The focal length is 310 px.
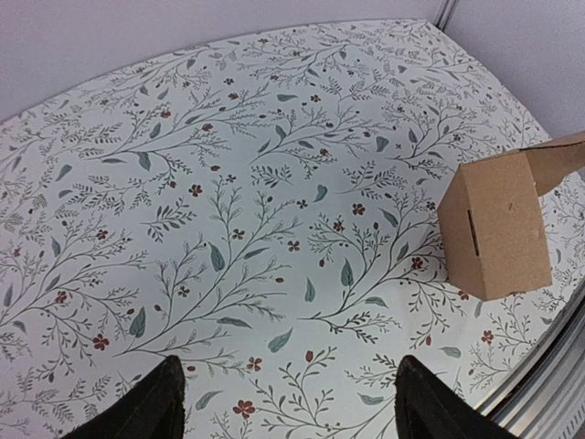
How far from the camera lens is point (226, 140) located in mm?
406

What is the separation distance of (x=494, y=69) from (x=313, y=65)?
1.697 ft

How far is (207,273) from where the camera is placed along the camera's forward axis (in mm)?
318

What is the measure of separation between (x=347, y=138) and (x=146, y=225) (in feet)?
0.95

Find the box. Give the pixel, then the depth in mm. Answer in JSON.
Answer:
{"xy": [494, 230], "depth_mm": 169}

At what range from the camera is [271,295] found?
1.025ft

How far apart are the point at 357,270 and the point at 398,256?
5.4 centimetres

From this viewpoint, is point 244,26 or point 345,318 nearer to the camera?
point 345,318

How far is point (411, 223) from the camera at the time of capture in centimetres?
36.9

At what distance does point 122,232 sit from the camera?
0.33 meters

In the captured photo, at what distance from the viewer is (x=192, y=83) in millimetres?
459

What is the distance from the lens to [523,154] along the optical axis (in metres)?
0.17

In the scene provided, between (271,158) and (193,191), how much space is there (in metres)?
0.11

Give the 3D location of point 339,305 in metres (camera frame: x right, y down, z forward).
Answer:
(0.052, 0.094, 0.313)

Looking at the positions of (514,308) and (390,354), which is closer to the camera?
(390,354)

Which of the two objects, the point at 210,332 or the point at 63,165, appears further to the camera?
the point at 63,165

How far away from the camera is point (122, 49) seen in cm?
45.3

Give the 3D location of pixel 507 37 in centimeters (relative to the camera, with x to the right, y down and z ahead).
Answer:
(53.6, -43.7, 54.9)
